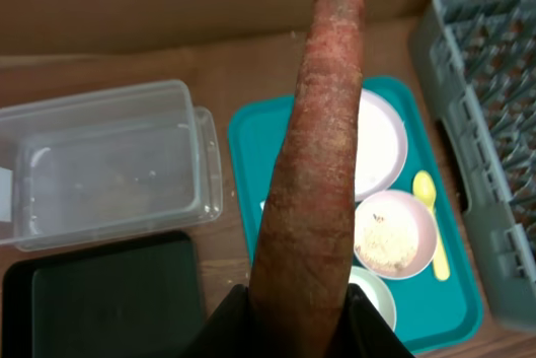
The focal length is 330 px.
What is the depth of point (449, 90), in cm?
47.4
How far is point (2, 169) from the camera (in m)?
0.49
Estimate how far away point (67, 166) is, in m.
0.53
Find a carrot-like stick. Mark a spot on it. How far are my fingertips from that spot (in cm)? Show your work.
Where the fingertips would meet: at (291, 300), depth ≈ 9.5 cm
Carrot-like stick: at (304, 252), depth ≈ 7.7 cm
Ahead = object depth - fingertip depth = 7.7 - 9.5 = -1.8 cm
Right of the fingertips ≈ 0.3 cm
Down from the fingertips ≈ -1.8 cm
Straight-line distance = √(ahead² + right² + down²) = √((-1.8)² + 0.3² + (-1.8)²) = 2.6 cm
